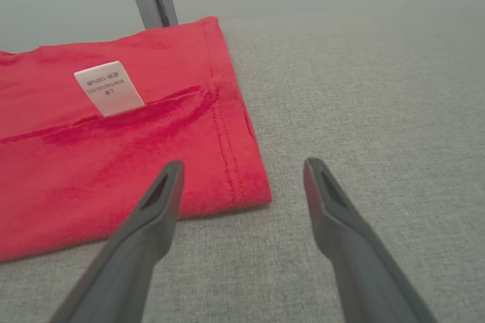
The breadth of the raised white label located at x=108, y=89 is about 26 millimetres.
